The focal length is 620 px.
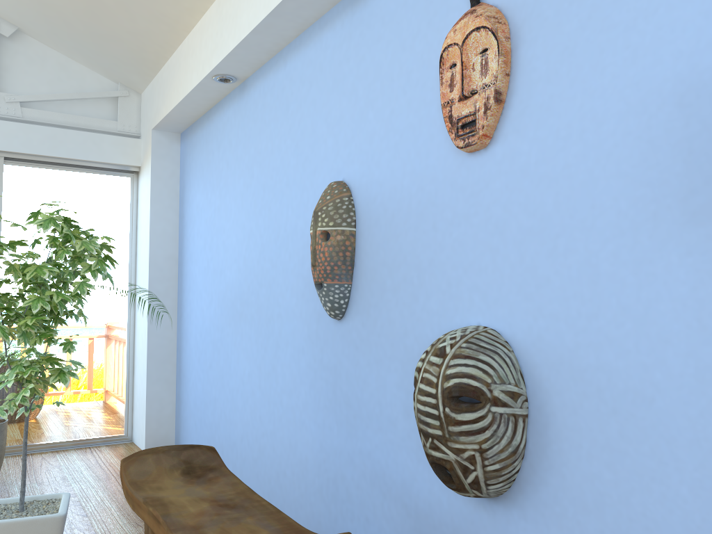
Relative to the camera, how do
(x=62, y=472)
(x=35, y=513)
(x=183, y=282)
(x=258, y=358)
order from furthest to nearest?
(x=183, y=282)
(x=62, y=472)
(x=258, y=358)
(x=35, y=513)

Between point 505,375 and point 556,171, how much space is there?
0.52 meters

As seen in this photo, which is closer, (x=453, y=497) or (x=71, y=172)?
(x=453, y=497)

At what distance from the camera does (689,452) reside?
120cm

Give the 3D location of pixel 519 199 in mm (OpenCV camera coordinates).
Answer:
(425, -176, 1602)

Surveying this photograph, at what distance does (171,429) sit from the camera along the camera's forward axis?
13.9 ft

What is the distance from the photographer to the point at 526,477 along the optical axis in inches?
61.1

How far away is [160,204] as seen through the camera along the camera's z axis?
4273mm

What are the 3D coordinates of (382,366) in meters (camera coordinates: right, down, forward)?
(0.09, 0.34, 2.12)

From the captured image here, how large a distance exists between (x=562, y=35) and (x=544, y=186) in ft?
1.20

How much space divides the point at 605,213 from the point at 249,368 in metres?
2.16

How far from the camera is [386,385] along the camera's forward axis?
209cm

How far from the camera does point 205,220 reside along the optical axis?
3828 mm

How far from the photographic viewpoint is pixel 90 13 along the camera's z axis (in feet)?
12.1

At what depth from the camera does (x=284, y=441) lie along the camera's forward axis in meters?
2.76

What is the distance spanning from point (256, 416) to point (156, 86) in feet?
7.97

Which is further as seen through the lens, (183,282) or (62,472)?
(183,282)

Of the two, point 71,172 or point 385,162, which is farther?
point 71,172

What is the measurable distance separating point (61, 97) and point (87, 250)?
7.56ft

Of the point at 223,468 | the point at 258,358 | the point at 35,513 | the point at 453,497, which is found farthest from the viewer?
the point at 258,358

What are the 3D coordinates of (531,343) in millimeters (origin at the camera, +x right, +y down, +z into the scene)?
(442, 193, 1552)

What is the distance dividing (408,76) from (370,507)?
1478mm

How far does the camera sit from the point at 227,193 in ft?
11.5
